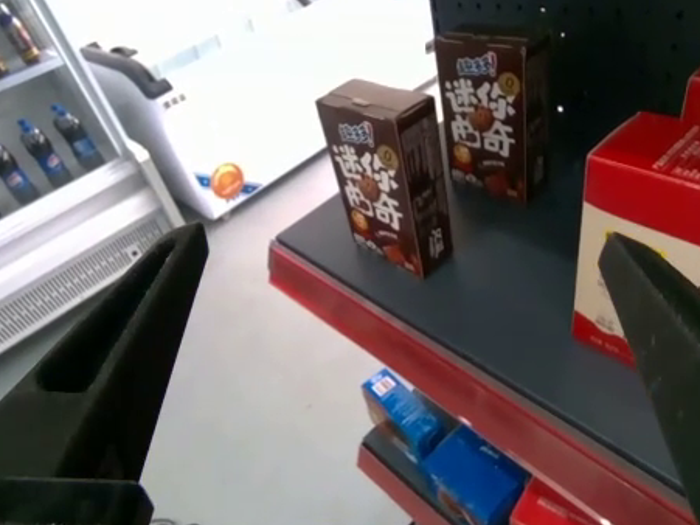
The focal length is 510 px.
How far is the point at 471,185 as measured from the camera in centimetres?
51.9

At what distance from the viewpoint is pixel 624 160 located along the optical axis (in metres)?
0.257

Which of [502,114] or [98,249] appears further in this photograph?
[98,249]

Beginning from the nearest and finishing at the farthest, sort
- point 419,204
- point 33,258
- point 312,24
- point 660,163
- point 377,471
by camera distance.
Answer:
point 660,163 < point 419,204 < point 377,471 < point 33,258 < point 312,24

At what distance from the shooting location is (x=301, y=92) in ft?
7.663

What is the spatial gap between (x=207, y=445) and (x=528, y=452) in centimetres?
133.2

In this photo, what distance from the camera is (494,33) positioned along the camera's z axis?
0.425m

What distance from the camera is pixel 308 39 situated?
90.55 inches

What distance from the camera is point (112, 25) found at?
2205mm

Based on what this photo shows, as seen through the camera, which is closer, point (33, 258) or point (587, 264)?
point (587, 264)

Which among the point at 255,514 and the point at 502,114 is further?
the point at 255,514

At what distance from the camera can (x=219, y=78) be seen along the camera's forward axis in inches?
81.59

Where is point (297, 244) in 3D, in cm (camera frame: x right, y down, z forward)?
(-5.1, -1.8, 51.6)

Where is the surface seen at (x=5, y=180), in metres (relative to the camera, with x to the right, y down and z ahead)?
(-1.197, -0.284, 1.805)

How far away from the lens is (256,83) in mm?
2185

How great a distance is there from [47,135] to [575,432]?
2090 mm

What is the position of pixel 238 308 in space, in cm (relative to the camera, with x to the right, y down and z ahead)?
(-40.2, 16.8, 188.0)

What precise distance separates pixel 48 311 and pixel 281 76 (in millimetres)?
1336

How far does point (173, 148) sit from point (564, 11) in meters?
1.792

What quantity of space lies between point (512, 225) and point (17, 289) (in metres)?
1.891

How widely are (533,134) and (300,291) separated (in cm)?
26.0

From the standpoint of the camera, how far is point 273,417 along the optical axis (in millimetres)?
1502

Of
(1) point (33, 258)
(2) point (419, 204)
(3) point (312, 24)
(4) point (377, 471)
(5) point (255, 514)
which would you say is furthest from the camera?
(3) point (312, 24)
